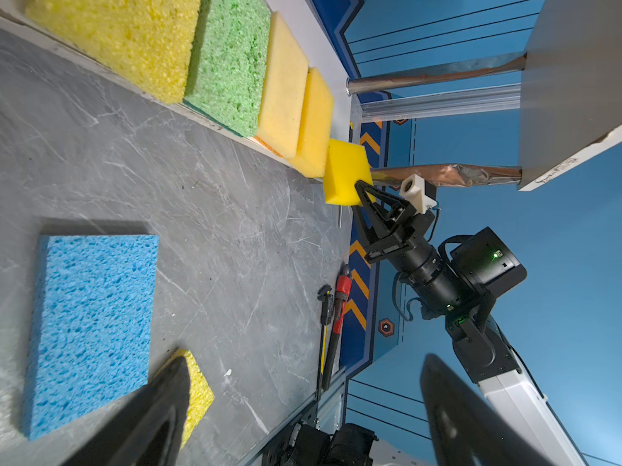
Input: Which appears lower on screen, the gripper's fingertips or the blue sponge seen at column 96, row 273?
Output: The gripper's fingertips.
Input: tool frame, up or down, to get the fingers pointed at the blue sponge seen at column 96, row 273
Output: Down.
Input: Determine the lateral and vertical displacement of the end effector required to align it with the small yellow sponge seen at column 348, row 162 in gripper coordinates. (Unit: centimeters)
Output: 6.5 centimeters to the right, then 3.1 centimeters down.
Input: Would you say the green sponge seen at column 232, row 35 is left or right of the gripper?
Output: Left.
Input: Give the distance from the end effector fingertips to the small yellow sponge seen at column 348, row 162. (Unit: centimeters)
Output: 33.2 centimeters.
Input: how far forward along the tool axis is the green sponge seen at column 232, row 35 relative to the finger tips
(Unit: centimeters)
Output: 19.4 centimeters.
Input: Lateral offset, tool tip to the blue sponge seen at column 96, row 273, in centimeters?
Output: 14.9 centimeters to the left.
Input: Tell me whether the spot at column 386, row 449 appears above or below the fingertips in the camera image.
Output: Below.
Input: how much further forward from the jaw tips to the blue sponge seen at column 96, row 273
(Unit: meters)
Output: 0.102 meters.
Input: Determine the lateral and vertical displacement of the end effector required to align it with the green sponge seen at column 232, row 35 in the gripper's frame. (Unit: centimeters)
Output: 5.5 centimeters to the left, then 10.6 centimeters up.
